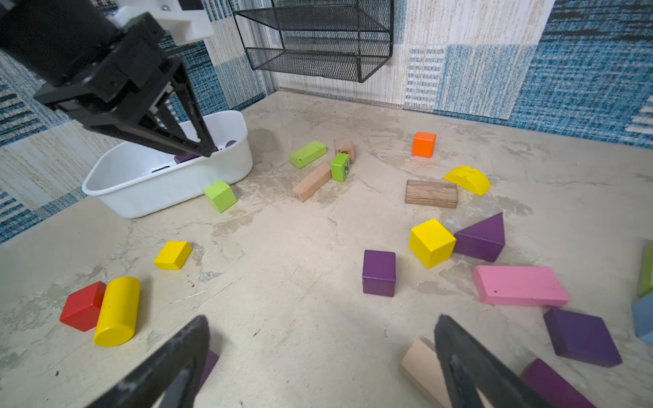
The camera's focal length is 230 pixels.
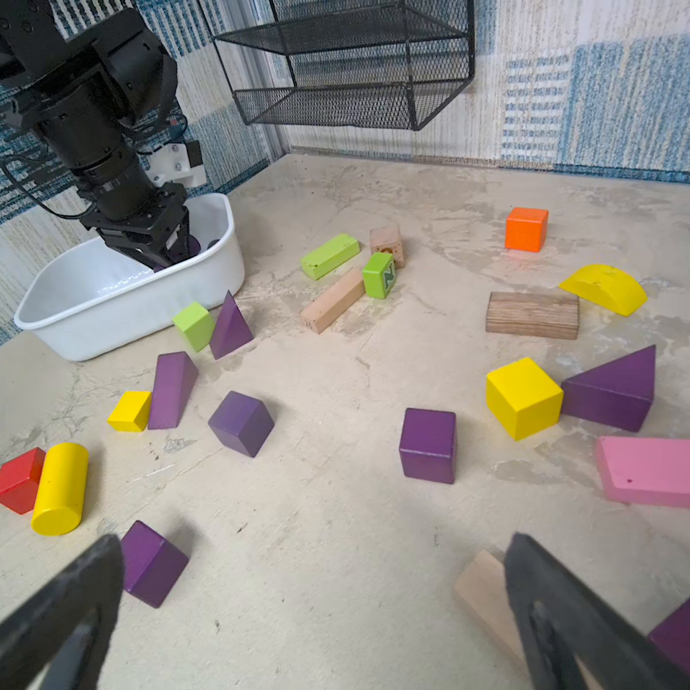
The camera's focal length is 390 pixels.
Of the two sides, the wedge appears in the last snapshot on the left.
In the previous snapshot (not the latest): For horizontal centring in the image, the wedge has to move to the left.
